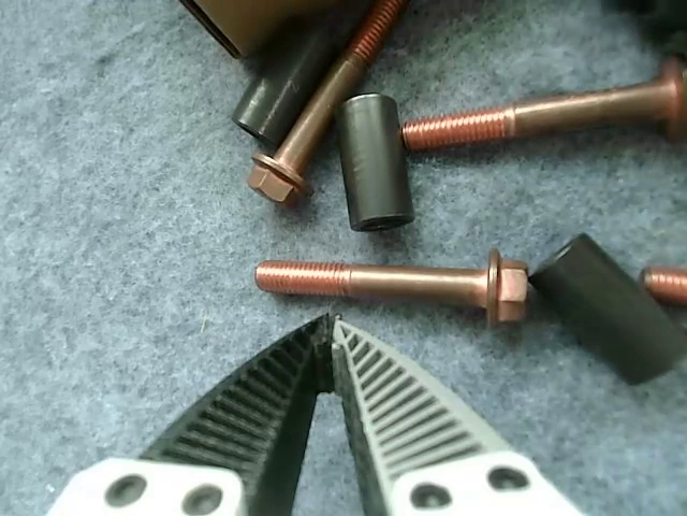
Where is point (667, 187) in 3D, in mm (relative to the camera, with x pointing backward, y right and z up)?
(-127, 85, 18)

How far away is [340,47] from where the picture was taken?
0.15 m

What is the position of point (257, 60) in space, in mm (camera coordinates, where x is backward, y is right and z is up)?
(-157, -28, 63)

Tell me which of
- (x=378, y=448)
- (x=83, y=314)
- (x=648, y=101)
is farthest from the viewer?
(x=83, y=314)

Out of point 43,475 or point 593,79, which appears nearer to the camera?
point 593,79

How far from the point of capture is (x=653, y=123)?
12.9cm

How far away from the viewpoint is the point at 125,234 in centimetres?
16.2

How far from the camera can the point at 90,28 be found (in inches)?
6.81

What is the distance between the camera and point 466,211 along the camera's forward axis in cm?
13.8

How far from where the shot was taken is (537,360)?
0.428 feet

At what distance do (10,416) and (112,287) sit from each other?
0.06 meters

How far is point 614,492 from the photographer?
0.405ft

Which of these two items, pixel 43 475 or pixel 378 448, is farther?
pixel 43 475

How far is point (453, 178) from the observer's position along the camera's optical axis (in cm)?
14.0

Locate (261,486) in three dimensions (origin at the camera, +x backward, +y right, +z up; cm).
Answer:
(-7.9, -1.3, -3.7)

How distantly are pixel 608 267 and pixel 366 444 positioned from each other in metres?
0.07

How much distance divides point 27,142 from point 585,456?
20.5cm

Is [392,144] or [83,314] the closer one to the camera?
[392,144]

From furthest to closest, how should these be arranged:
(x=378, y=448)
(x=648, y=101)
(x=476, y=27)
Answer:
(x=476, y=27) > (x=648, y=101) > (x=378, y=448)

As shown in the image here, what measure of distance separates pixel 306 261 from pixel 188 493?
0.260 feet

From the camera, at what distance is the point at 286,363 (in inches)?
4.45

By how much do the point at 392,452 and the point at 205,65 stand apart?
0.14 meters

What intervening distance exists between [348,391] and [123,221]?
0.331 ft
